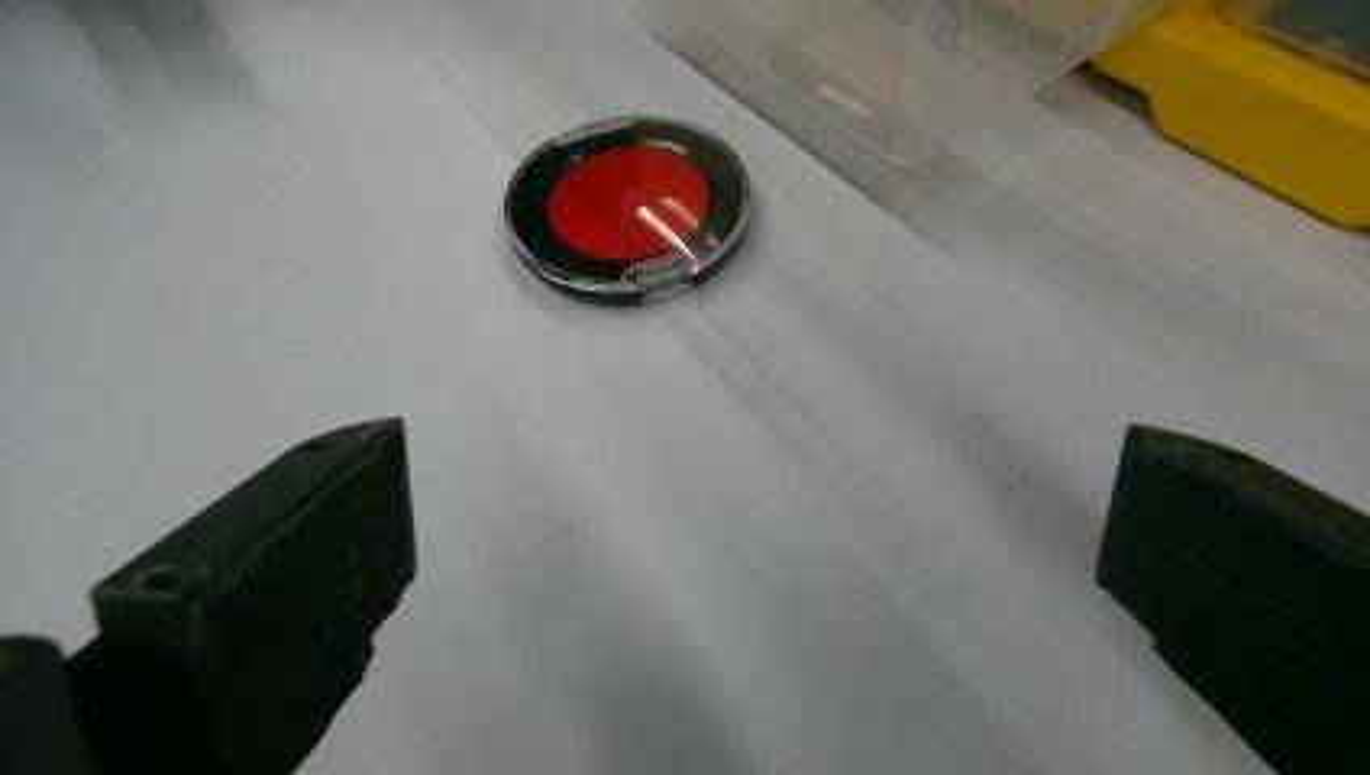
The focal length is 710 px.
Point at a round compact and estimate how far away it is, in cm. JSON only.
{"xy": [625, 201], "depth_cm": 17.8}
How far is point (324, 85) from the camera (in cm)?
22.5
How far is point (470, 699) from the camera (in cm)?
12.4
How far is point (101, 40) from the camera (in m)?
0.244
